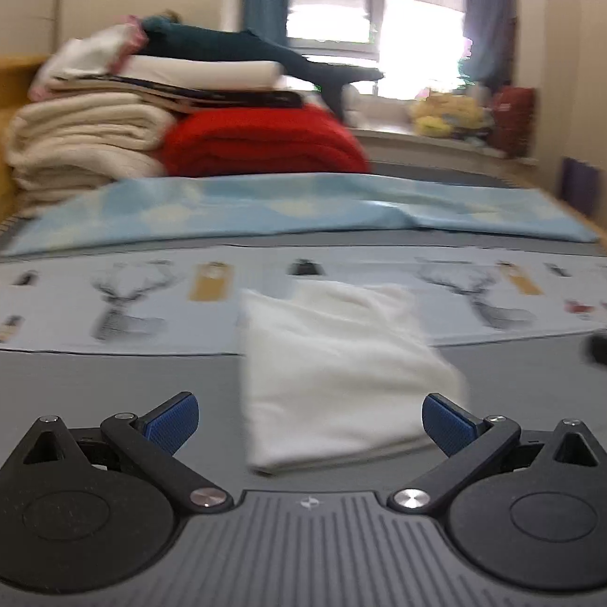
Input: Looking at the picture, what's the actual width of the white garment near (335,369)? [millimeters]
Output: Approx. 225 mm
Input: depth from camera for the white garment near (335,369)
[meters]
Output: Approx. 0.368 m
